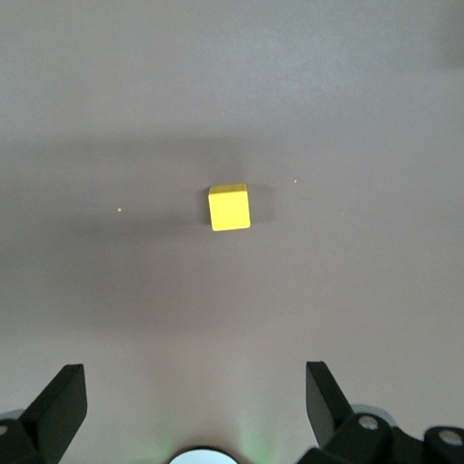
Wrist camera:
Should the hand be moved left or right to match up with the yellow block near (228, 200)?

right

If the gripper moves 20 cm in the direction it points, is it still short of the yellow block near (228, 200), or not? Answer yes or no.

Yes.

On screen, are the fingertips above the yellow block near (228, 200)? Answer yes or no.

No.

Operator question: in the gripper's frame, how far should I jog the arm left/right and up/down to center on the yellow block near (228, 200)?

2.3 cm right, 6.5 cm up.

